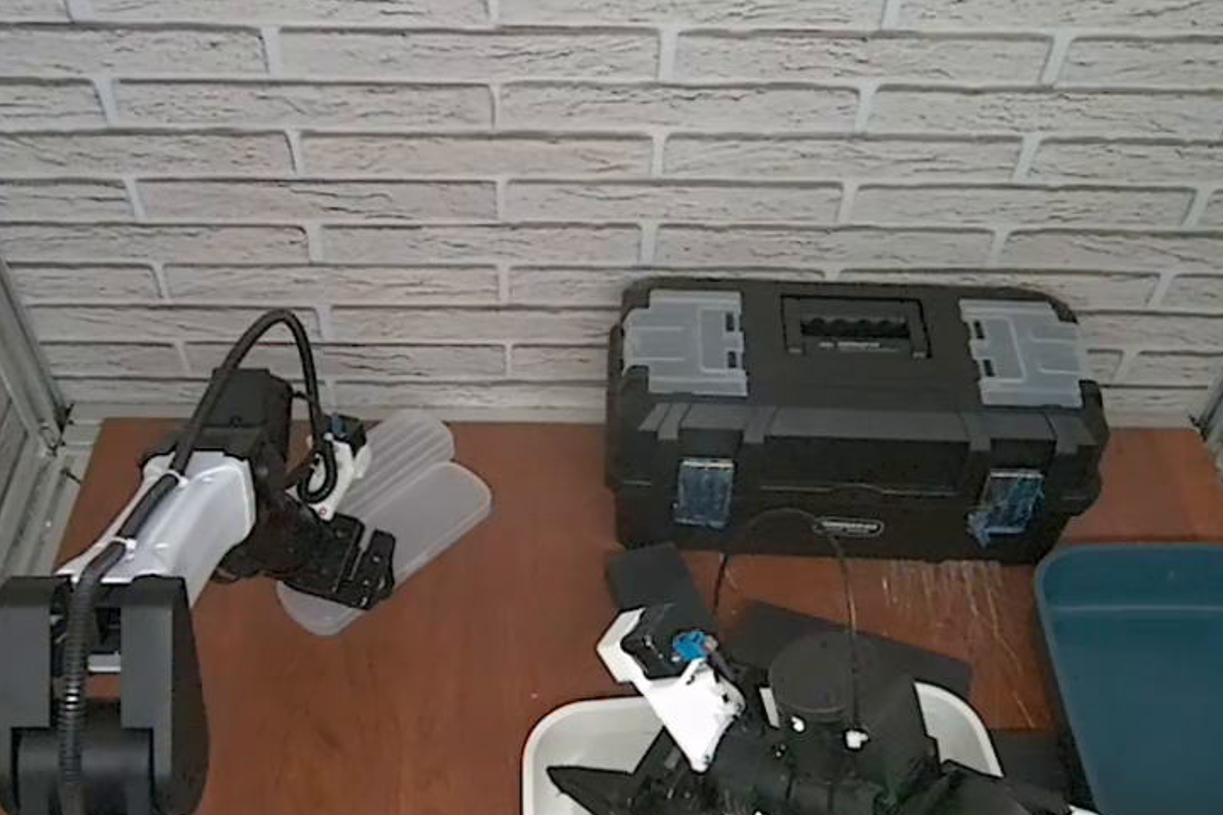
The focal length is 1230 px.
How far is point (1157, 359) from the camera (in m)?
1.226
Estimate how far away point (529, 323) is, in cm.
119.3
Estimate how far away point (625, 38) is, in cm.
97.0
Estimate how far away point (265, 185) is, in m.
1.077
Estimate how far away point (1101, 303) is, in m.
1.169
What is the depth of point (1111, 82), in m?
0.999
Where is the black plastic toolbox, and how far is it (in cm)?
(777, 416), 99.6 cm
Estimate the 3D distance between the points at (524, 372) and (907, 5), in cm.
48.6
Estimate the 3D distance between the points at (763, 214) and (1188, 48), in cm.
35.6
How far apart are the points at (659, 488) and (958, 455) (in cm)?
24.4
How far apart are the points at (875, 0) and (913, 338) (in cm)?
27.0
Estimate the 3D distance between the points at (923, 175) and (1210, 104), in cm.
23.1
